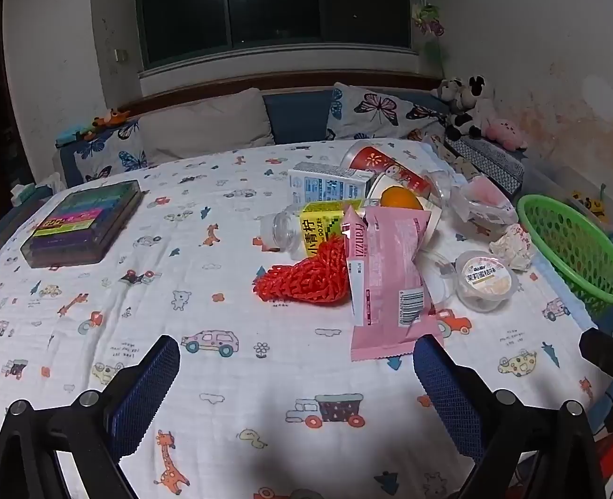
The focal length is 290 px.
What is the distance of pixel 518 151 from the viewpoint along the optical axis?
40.54 inches

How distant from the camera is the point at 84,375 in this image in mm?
197

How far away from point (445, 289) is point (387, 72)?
188.3 centimetres

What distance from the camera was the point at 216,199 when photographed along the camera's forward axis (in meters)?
0.461

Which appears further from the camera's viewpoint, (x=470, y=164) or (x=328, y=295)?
(x=470, y=164)

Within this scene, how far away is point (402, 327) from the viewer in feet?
0.711

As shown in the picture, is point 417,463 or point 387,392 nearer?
point 417,463

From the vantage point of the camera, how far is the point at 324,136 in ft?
4.356

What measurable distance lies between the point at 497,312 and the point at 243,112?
1.219 metres

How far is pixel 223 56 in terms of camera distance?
1.638 m

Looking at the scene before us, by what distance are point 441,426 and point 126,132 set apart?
1.524m

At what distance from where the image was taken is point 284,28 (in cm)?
166.5

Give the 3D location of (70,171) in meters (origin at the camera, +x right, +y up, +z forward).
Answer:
(-1.304, 0.446, 1.176)

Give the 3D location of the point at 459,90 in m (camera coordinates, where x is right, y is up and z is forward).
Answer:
(0.812, 0.834, 1.205)

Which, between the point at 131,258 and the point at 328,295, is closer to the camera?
the point at 328,295

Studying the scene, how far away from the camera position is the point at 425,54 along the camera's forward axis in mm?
1620

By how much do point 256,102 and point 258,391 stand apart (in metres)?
1.256

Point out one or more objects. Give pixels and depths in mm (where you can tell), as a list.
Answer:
- patterned cloth [201, 294]: 289 mm
- clear lidded cup [485, 280]
- crumpled paper ball [513, 244]: 278 mm
- pink wrapper [384, 275]: 214 mm
- green perforated basket [577, 242]
- red net [309, 277]
